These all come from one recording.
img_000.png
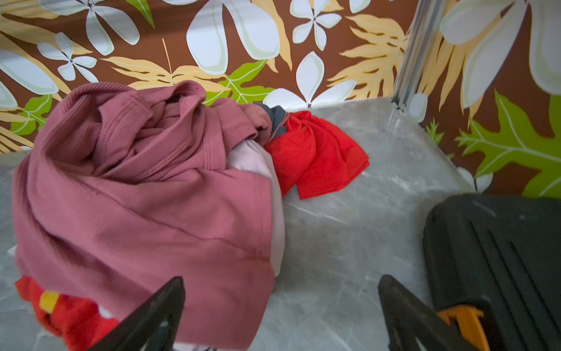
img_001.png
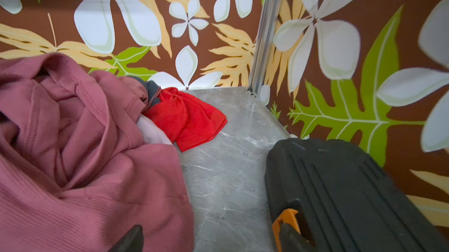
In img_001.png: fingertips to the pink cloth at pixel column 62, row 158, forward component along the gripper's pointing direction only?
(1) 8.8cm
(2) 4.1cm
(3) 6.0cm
3
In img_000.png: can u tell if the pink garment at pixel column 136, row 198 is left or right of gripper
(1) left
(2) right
1
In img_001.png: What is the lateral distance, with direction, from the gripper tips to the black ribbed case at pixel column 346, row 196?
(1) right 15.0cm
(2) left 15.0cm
1
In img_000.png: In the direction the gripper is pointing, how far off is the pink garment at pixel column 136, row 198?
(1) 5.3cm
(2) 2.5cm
1
